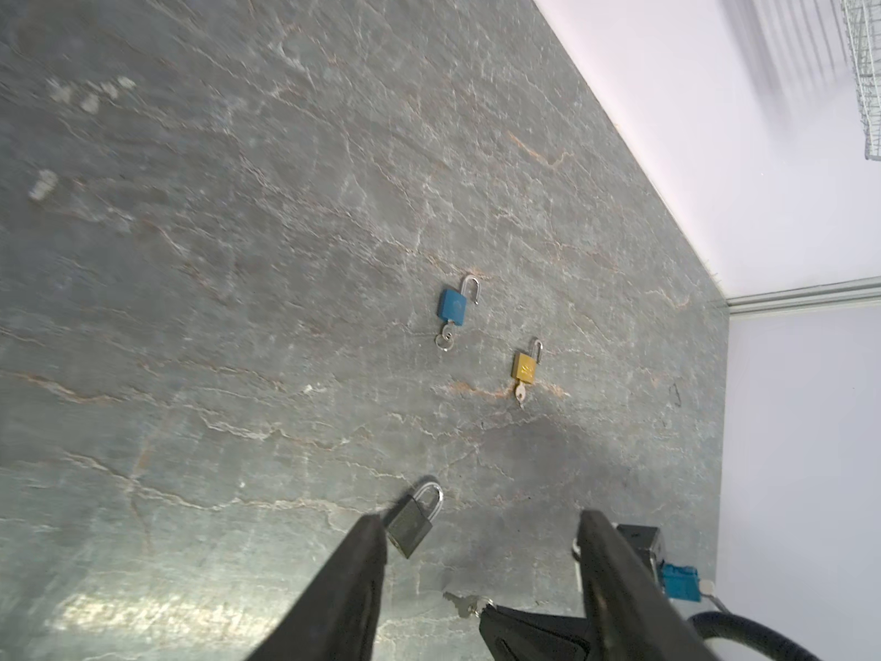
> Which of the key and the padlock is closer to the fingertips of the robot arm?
The padlock.
